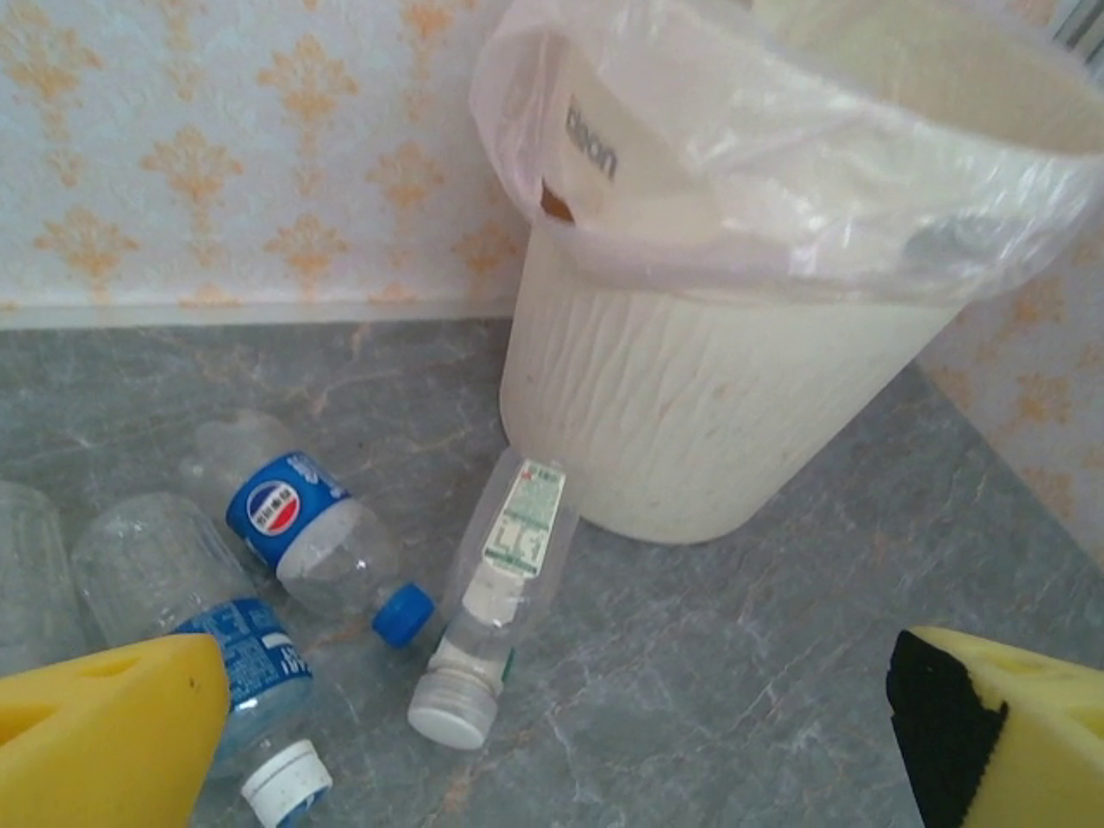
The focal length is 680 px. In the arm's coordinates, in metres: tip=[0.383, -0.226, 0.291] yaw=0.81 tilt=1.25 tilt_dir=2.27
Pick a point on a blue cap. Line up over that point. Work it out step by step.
Blue cap: pixel (407, 611)
Going straight down, the gripper lands: below the picture
Gap right in the picture: about -0.007 m
Gap up in the picture: about 0.127 m
Picture right, in the arm's axes = (cos(yaw), sin(yaw)) = (cos(0.81), sin(0.81)) = (0.689, 0.724)
Picture up, in the arm's axes = (-sin(yaw), cos(yaw)) = (-0.724, 0.689)
Move = gap right * picture right + gap up * picture up = -0.007 * (0.689, 0.724) + 0.127 * (-0.724, 0.689) = (-0.097, 0.082) m
Goal = tip + move = (0.383, -0.226) + (-0.097, 0.082) = (0.286, -0.144) m
Distance to move = sqrt((-0.097)^2 + 0.082^2) = 0.127 m
Lined up to begin with (within 0.02 m)? 0.127 >= 0.02, so no
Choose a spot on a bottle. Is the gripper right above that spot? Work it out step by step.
Bottle: pixel (511, 556)
Going straight down, the gripper lands: below the picture
Gap right in the picture: about 0.040 m
Gap up in the picture: about 0.155 m
Picture right, in the arm's axes = (cos(yaw), sin(yaw)) = (cos(0.81), sin(0.81)) = (0.689, 0.724)
Picture up, in the arm's axes = (-sin(yaw), cos(yaw)) = (-0.724, 0.689)
Move = gap right * picture right + gap up * picture up = 0.040 * (0.689, 0.724) + 0.155 * (-0.724, 0.689) = (-0.085, 0.136) m
Goal = tip + move = (0.383, -0.226) + (-0.085, 0.136) = (0.298, -0.090) m
Distance to move = sqrt((-0.085)^2 + 0.136^2) = 0.160 m
Lined up (within 0.02 m)? 0.160 >= 0.02, so no
